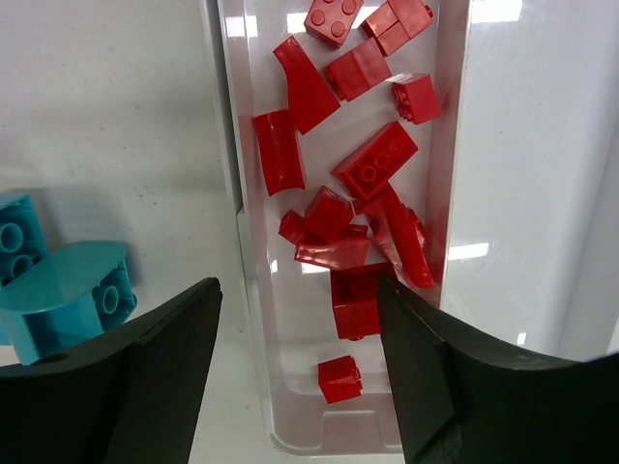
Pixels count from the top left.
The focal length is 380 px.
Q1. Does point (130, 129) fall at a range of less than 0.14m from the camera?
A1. No

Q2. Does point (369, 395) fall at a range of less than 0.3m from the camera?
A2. Yes

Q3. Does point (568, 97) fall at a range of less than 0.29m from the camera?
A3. Yes

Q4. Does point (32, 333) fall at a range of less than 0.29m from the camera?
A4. Yes

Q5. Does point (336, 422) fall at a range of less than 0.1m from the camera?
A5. No

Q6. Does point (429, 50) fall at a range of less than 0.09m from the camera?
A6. No

